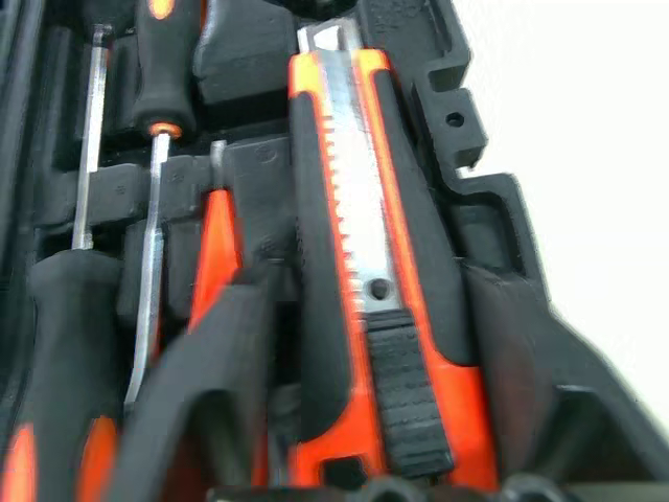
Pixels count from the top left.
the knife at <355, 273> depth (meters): 0.10
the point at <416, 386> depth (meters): 0.09
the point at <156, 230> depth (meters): 0.12
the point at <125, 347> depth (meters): 0.11
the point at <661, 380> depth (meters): 0.11
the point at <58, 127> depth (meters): 0.14
